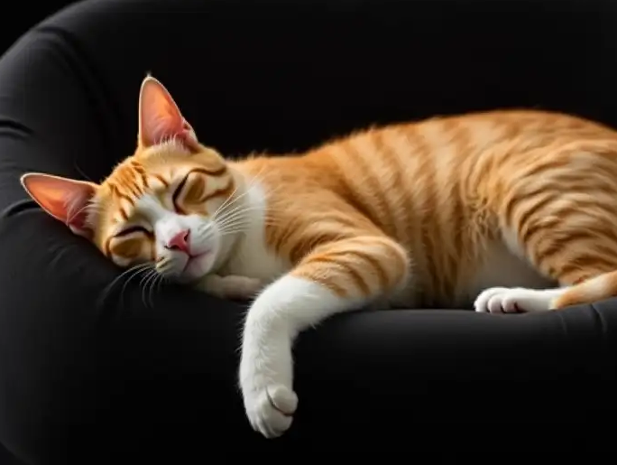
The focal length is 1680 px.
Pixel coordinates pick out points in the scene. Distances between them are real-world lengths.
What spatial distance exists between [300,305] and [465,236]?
584 mm

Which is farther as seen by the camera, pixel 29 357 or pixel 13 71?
pixel 13 71

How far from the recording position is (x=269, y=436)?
8.46 ft

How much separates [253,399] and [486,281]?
0.70m

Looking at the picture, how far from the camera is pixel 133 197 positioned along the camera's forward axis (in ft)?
9.08

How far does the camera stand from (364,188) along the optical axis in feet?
10.4

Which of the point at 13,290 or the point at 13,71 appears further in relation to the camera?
the point at 13,71

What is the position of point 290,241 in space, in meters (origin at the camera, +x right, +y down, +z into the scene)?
(-0.03, 0.02, 2.92)

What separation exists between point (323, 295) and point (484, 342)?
269 mm

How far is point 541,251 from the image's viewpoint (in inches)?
116

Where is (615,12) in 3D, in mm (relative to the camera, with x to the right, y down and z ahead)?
(664, -476, 3606)

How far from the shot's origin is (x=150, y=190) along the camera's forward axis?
277 cm

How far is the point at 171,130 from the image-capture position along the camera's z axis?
2.92 meters

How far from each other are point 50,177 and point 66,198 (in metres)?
0.06

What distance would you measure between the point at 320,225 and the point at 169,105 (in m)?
0.33

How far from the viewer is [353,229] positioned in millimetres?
2938

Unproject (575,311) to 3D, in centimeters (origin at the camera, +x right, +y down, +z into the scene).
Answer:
(42, 12, 262)

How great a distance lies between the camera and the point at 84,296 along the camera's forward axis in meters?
2.72

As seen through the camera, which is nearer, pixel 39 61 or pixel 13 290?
pixel 13 290

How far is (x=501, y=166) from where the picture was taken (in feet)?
10.2

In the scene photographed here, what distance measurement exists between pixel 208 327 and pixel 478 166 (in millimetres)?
727
